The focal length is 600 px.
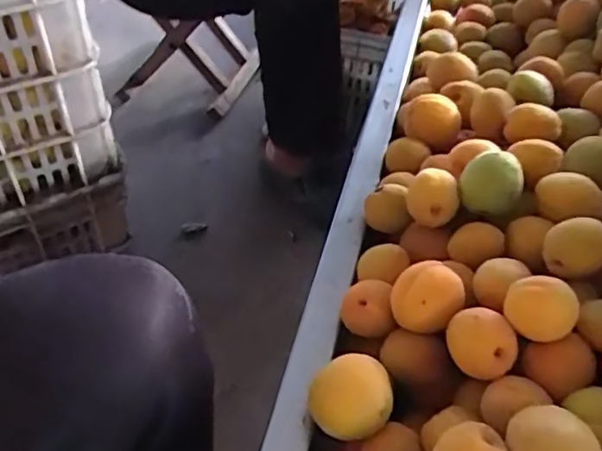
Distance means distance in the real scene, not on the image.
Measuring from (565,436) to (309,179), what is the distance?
75.9 cm

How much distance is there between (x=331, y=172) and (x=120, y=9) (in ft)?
2.310

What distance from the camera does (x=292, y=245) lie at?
3.261 feet

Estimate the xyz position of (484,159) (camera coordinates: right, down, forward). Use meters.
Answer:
(0.123, -0.044, 0.398)

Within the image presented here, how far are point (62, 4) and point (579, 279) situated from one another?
0.478 meters

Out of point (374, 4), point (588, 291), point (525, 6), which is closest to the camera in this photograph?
point (588, 291)

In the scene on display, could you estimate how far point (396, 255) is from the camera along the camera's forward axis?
0.400 m

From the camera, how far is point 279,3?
2.649 ft

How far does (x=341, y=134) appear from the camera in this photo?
0.851m

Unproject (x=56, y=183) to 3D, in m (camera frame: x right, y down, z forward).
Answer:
(-0.264, -0.046, 0.663)

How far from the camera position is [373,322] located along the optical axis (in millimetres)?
367

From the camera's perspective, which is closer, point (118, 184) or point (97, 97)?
point (97, 97)

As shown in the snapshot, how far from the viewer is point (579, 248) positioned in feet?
1.145

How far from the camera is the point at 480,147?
1.375 ft

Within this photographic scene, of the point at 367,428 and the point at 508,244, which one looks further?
the point at 508,244

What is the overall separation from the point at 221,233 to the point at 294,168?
18.6cm

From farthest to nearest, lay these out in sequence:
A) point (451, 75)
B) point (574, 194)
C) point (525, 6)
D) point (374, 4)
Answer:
point (374, 4), point (525, 6), point (451, 75), point (574, 194)

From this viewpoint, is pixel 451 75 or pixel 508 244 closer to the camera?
pixel 508 244

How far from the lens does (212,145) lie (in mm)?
1146

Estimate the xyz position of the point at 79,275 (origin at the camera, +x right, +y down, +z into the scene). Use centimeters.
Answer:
(-12.0, 2.7, 33.0)

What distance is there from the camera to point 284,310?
2.844ft

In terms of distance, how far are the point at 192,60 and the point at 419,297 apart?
96.8 cm

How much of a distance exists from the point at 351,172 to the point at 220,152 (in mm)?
681
